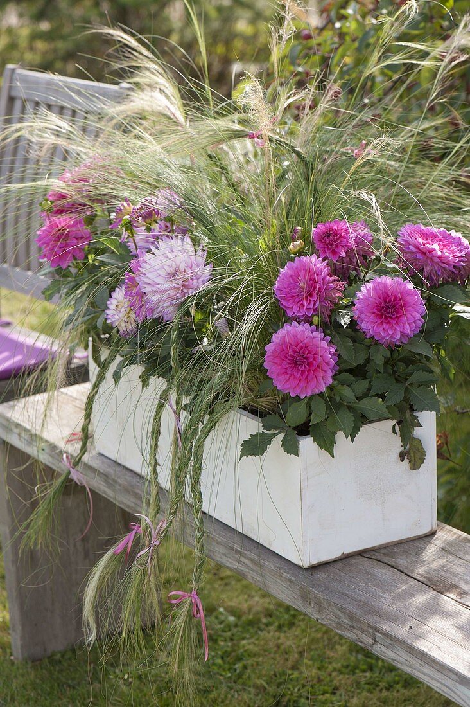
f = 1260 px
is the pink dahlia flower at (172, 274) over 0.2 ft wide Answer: Yes
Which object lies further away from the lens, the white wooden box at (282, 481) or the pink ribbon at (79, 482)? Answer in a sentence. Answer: My answer is the pink ribbon.
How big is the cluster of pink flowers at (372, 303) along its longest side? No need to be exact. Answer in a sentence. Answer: My estimate is 1 ft.
